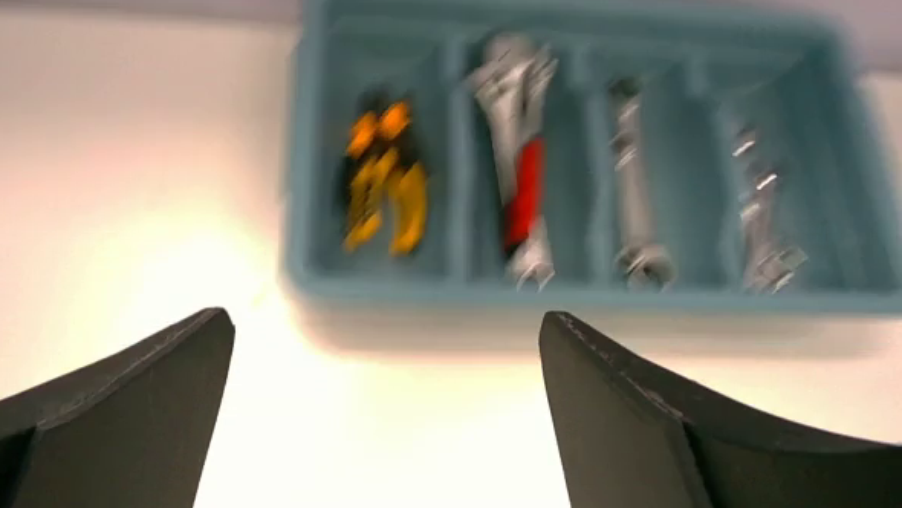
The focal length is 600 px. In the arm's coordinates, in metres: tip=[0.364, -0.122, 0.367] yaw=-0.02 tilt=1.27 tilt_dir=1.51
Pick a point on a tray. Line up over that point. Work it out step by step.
Tray: pixel (535, 297)
Where the gripper would land: (340, 441)
Offset right in the picture ≈ 0.134 m
Offset up in the picture ≈ 0.096 m
Picture right, in the arm's axes = (cos(yaw), sin(yaw)) = (cos(-0.02), sin(-0.02)) = (1.000, -0.020)
Picture up, in the arm's axes = (-sin(yaw), cos(yaw)) = (0.020, 1.000)
Move = offset right × picture right + offset up × picture up = 0.134 × (1.000, -0.020) + 0.096 × (0.020, 1.000) = (0.136, 0.093) m
Target = tip + move = (0.364, -0.122) + (0.136, 0.093) = (0.500, -0.029) m
Length of the move = √(0.136² + 0.093²) = 0.165 m
Lined up before moving (within 0.02 m)? 0.165 ≥ 0.02, so no
